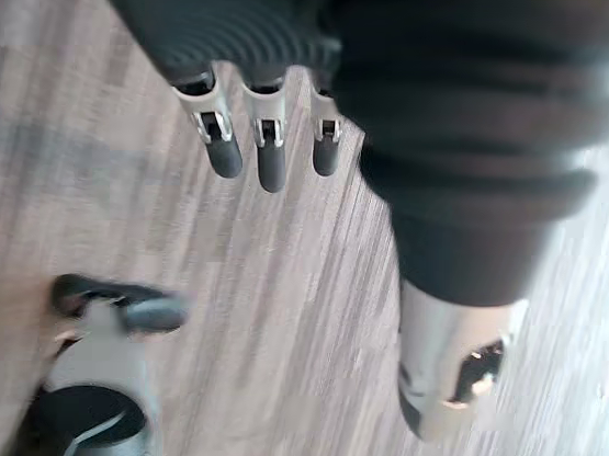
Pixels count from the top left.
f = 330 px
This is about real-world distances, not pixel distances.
A straight line from the point at (19, 380) to the point at (210, 140) would be 575 millimetres long.
Of the point at (280, 369) and the point at (19, 380), the camera is farther from the point at (280, 369).
Of the point at (210, 140) and the point at (148, 248), the more remote from the camera is the point at (148, 248).
Between the point at (227, 366) and the point at (570, 333), the nearer to the camera turns out to be the point at (227, 366).
A straight line from the point at (92, 34) to the point at (227, 366) would be 579 millimetres long.
The straight-line distance between the point at (148, 248) and the point at (570, 333) is 1778 millimetres.
